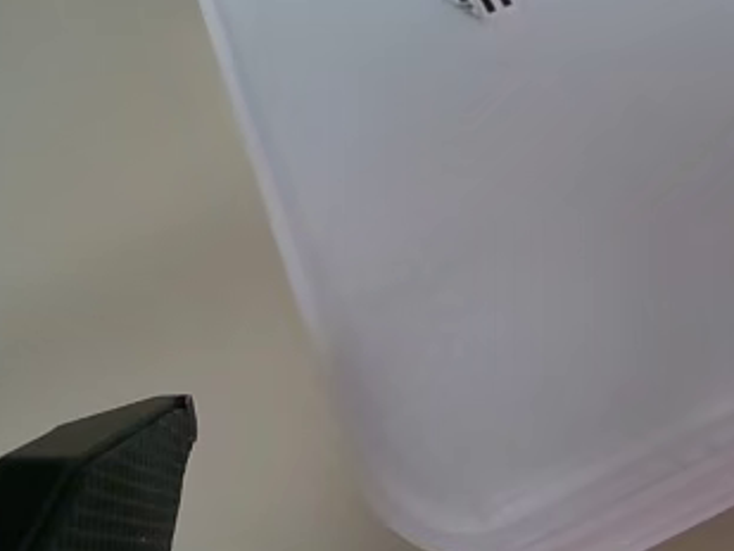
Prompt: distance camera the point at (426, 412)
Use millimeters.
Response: about 104 millimeters

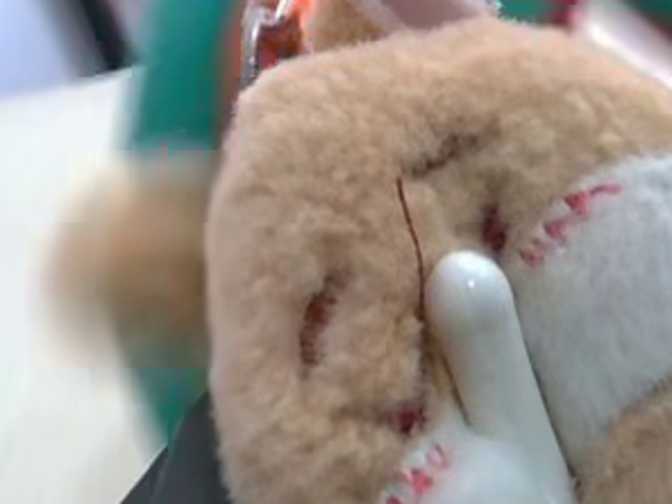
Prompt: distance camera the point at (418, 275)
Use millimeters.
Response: about 70 millimeters

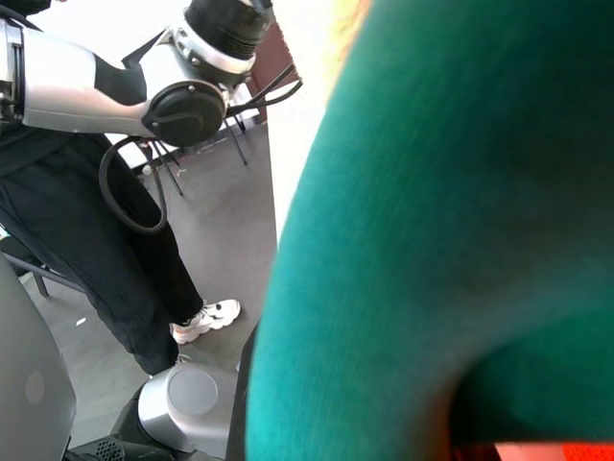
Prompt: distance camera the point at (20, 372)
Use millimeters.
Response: about 191 millimeters

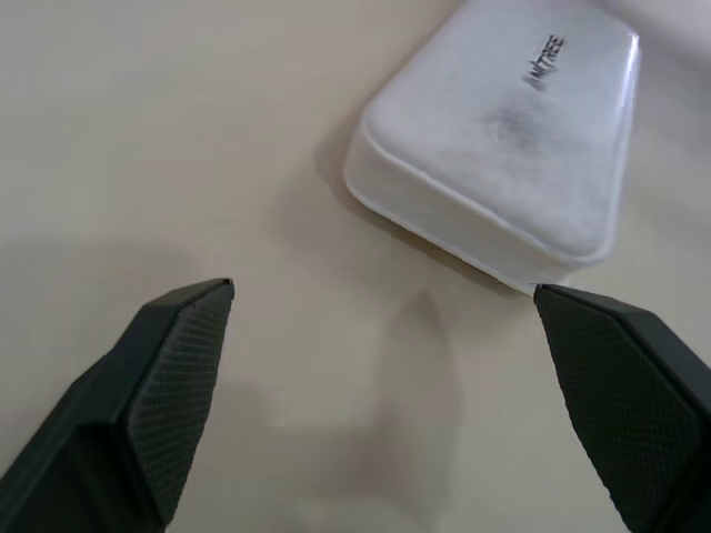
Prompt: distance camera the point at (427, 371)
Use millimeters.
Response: about 127 millimeters

